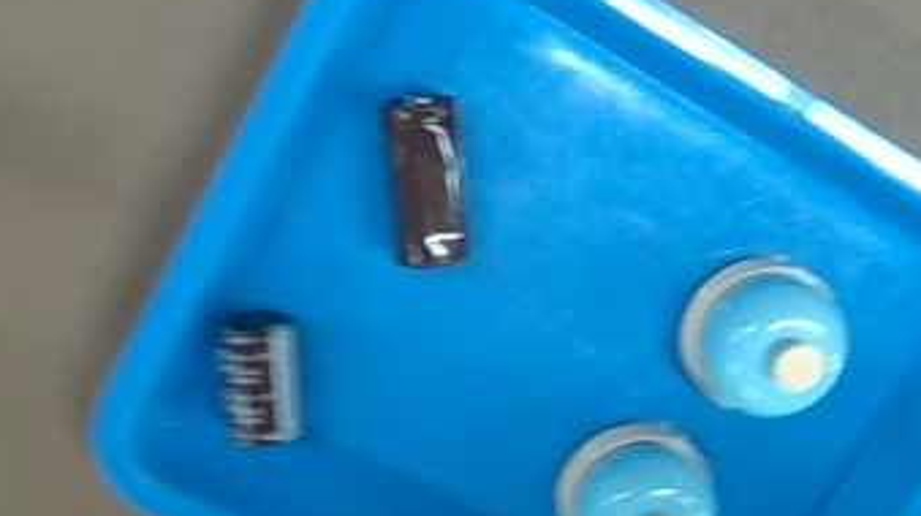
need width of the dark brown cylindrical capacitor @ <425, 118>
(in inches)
Something like 1.0 inches.
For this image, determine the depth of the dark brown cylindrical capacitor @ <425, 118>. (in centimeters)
The camera is 37.7 centimeters from the dark brown cylindrical capacitor @ <425, 118>.
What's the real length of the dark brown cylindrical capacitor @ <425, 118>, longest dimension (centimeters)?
Estimated 6.4 centimeters.
